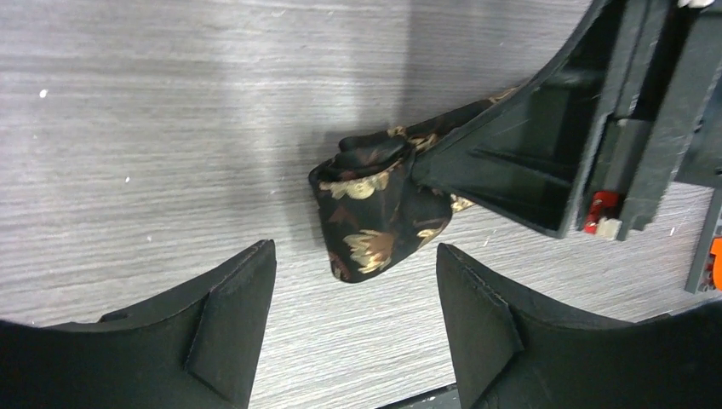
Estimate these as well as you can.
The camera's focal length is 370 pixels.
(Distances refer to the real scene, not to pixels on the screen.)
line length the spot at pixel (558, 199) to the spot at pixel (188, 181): 17 cm.
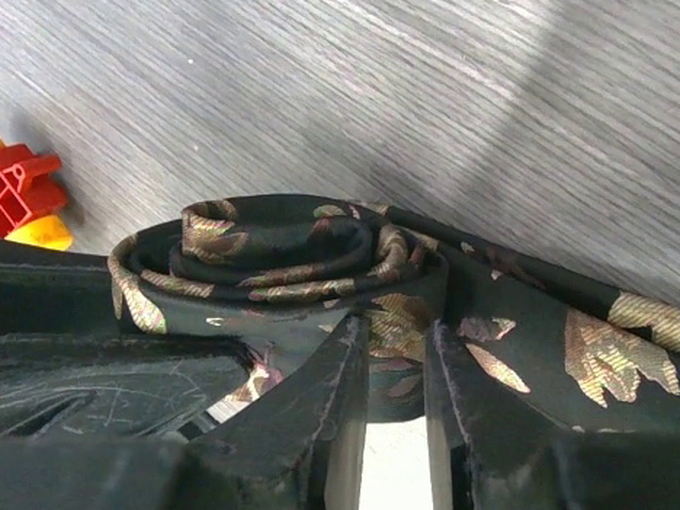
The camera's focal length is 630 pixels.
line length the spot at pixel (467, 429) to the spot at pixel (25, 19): 24 cm.
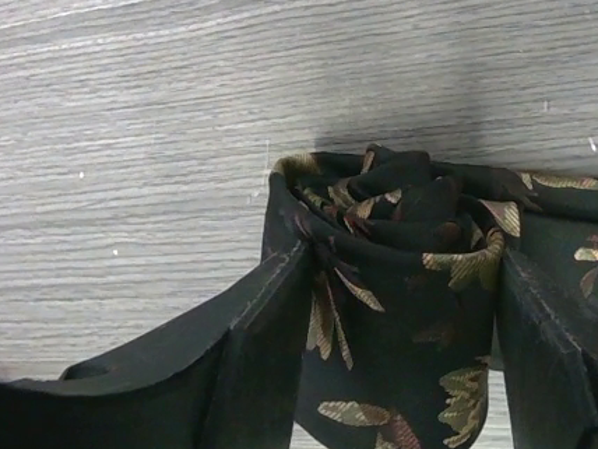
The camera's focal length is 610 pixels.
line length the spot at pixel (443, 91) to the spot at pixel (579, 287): 7 cm.
